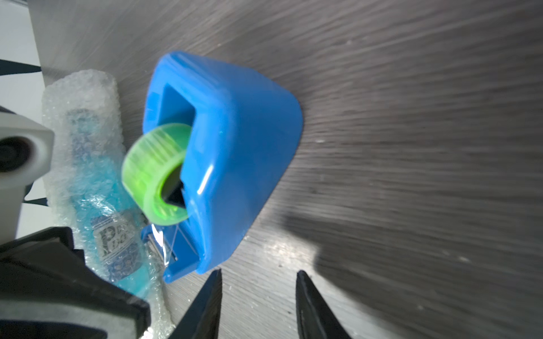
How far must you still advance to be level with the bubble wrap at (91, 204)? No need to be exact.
About 0.09 meters
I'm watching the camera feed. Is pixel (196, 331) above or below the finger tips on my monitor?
Below
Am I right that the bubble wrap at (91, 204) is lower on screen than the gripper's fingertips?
No
